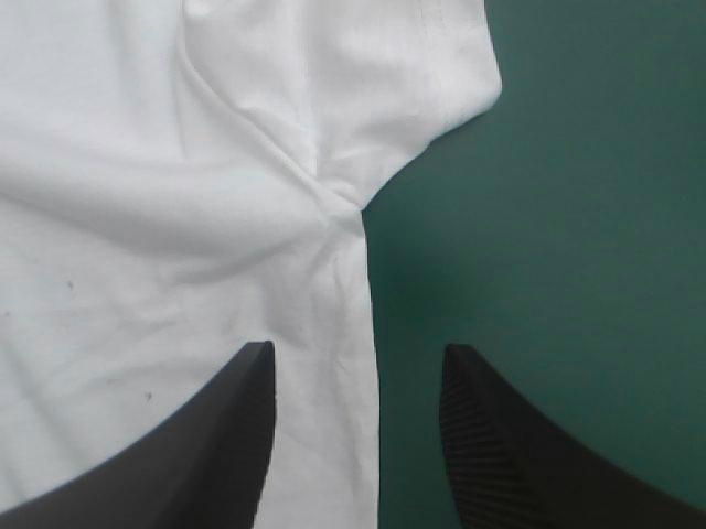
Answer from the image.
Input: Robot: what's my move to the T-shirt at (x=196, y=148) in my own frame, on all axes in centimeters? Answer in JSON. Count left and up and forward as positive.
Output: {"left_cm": 6.0, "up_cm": 3.2, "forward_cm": 10.2}
